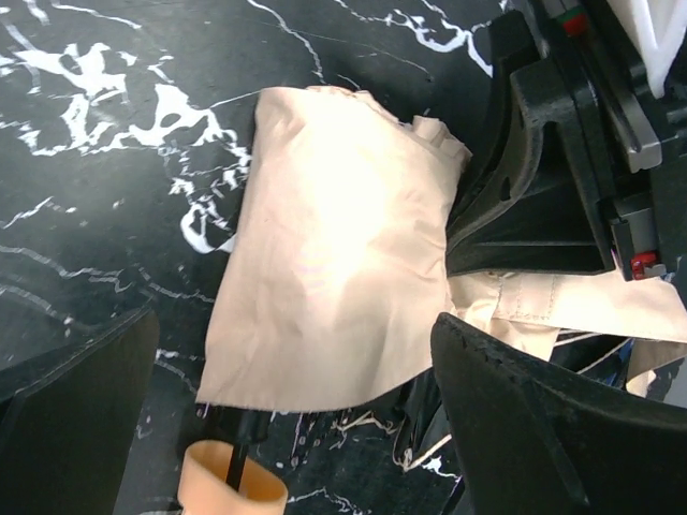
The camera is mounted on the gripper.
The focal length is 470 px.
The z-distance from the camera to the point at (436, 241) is 18.5 cm.
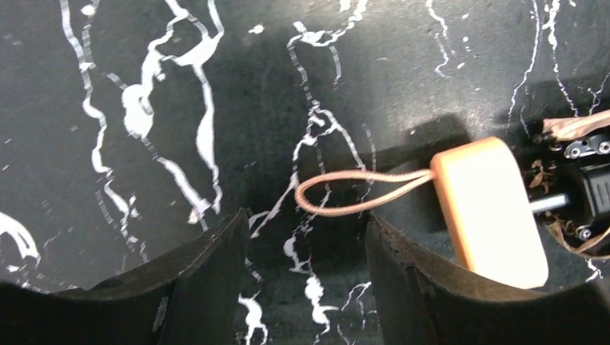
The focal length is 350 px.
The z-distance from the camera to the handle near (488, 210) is 11.3 cm.
